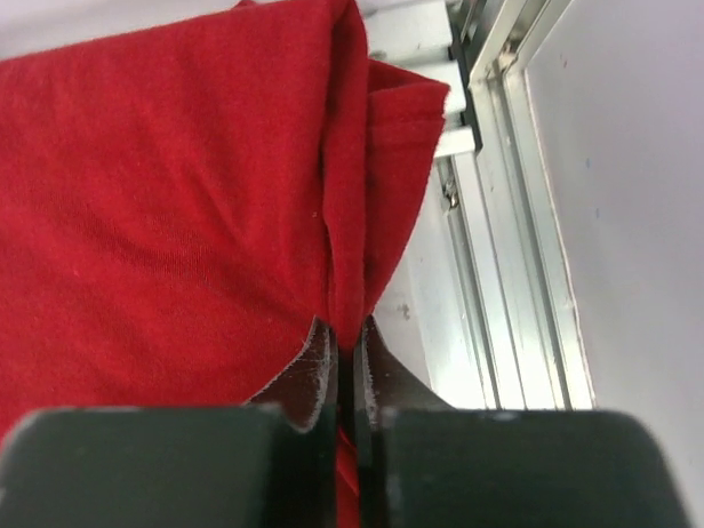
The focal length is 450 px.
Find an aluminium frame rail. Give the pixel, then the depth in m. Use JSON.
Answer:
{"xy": [505, 216], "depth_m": 0.197}

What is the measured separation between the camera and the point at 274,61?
0.138 m

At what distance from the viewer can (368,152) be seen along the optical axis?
0.137 metres

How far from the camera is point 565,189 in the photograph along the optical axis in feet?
0.593

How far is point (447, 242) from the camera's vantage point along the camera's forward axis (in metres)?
0.189

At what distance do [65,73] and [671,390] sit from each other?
0.226 metres

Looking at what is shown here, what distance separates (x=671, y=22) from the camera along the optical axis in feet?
0.360

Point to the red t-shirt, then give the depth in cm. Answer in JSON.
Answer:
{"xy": [164, 193], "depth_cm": 15.1}

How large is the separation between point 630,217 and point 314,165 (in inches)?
4.04

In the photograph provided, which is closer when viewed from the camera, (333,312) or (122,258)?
(333,312)

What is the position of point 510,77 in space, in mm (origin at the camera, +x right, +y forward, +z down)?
(70, 195, -83)

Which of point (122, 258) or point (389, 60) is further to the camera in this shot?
point (389, 60)

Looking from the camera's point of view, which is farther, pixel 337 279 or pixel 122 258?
pixel 122 258

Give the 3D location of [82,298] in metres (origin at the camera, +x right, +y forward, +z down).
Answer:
(-0.094, 0.155, 0.012)

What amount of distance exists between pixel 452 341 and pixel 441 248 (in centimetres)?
3.8

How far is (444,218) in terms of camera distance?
191 millimetres

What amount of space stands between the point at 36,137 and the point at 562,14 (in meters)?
0.191

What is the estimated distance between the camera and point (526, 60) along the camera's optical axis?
186mm

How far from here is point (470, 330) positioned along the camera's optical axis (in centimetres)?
18.4
